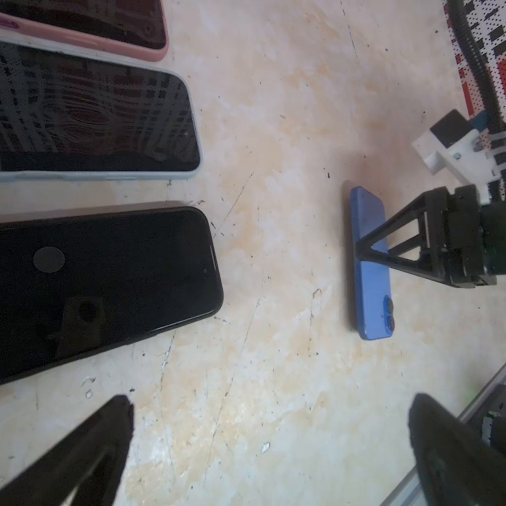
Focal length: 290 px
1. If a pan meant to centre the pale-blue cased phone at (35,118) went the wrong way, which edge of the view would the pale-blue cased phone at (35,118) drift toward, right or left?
Left.
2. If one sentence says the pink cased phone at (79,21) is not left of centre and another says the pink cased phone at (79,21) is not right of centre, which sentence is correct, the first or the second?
The second.
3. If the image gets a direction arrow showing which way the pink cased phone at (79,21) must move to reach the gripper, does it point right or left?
Right.
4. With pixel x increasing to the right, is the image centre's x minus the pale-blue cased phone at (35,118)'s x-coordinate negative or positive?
Positive.
